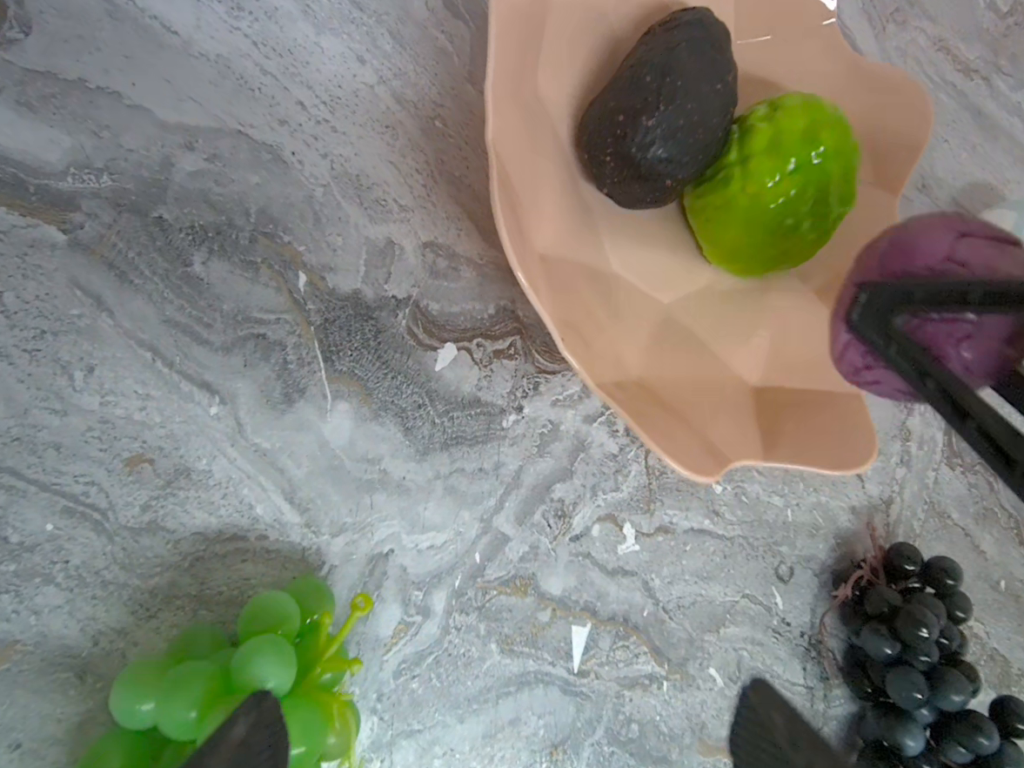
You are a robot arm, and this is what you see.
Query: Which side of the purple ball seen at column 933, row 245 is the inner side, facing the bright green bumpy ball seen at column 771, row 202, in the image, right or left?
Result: left
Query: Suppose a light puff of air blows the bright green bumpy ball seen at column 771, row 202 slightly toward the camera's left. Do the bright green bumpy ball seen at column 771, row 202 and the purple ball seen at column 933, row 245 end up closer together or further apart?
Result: further apart
